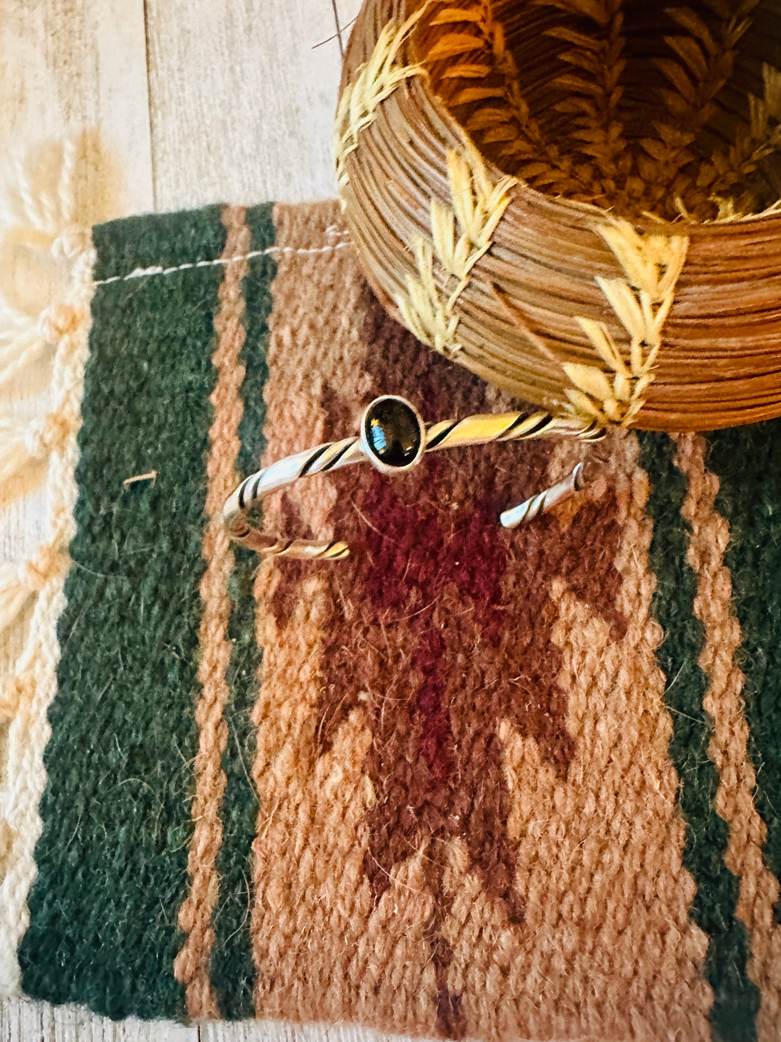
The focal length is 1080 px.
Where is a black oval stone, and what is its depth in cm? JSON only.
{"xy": [393, 431], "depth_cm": 16.8}
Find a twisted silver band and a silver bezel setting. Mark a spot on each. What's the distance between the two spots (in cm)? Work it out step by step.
Twisted silver band: pixel (364, 451), depth ≈ 16.9 cm
Silver bezel setting: pixel (371, 451), depth ≈ 16.7 cm
Difference in the image plane ≈ 0.1 cm
Depth difference = 16.9 − 16.7 = 0.2 cm
Straight-line distance = √(difference in the image plane² + depth difference²) = √(0.1² + 0.2²) = 0.2 cm
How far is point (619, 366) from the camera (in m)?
0.18
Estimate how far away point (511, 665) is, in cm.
23.5
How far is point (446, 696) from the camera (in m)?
0.23
